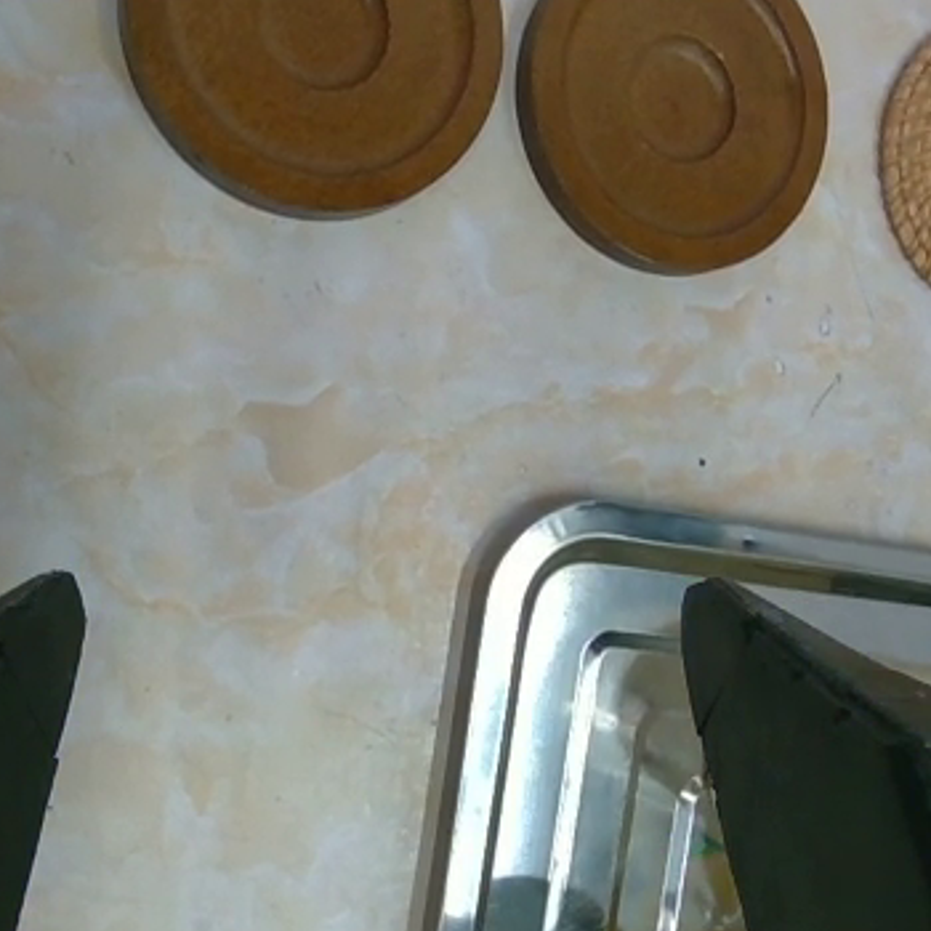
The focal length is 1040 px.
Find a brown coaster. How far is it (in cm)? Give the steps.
Location: (312, 19)
Edges: (123, 23), (501, 23)
Apparent span = 501 − 123 = 378 px
Actual span ≈ 10.8 cm
Distance from the camera = focal length × actual span / apparent span = 1040 × 10.8 / 378 = 29.7 cm
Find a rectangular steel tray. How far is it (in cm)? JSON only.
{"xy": [570, 817], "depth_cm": 32.9}
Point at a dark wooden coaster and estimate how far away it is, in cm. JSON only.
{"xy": [671, 83], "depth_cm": 32.7}
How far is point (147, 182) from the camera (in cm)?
28.4
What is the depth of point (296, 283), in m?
0.30
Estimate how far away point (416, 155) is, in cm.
29.7
